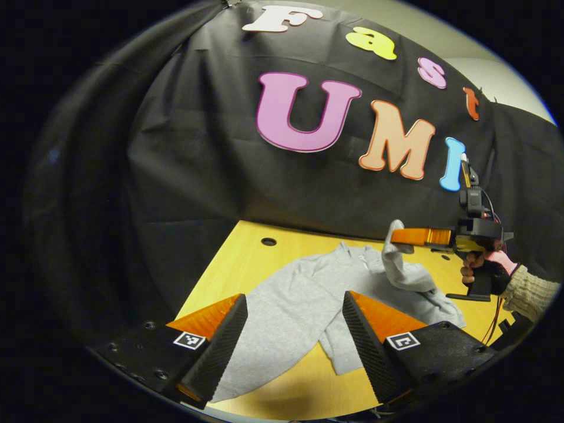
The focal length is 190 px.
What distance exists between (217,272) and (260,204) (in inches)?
13.12

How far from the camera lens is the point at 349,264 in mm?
534

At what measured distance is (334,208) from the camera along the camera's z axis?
2.162ft

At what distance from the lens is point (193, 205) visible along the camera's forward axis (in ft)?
1.945

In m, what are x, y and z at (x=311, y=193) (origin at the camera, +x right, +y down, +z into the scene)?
(0.102, -0.071, 0.639)

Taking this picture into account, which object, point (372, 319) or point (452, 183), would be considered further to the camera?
point (452, 183)

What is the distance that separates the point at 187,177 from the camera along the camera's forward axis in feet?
1.809

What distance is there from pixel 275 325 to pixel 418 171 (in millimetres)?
750

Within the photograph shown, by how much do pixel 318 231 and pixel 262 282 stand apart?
371mm

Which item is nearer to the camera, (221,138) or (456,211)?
(221,138)

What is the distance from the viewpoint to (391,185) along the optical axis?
0.613 m

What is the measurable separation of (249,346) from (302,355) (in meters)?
0.090

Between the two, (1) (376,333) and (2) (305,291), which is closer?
(1) (376,333)

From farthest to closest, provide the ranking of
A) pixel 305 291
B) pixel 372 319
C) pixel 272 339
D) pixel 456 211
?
pixel 456 211
pixel 305 291
pixel 272 339
pixel 372 319

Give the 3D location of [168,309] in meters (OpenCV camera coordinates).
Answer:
(-0.541, 0.506, 0.639)

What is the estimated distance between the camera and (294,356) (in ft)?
0.729

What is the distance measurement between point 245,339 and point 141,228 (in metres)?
0.529

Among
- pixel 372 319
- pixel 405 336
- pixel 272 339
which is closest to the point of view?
pixel 405 336

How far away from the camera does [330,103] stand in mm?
494

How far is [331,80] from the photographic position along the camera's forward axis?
1.501 ft

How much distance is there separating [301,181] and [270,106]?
0.303 m

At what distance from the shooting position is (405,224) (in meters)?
0.666

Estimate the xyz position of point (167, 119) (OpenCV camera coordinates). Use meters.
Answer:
(-0.368, -0.328, 0.445)
